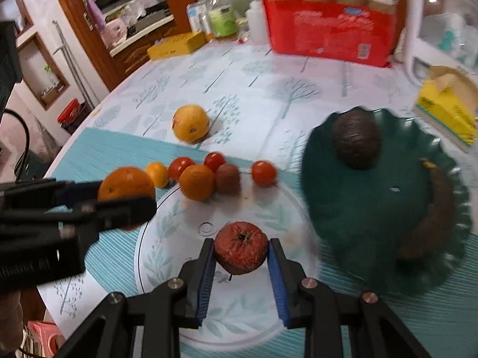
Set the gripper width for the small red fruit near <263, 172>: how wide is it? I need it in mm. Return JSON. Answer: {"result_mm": 26}
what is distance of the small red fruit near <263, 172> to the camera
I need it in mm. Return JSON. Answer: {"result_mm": 209}
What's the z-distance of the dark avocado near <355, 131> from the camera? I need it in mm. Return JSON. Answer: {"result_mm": 177}
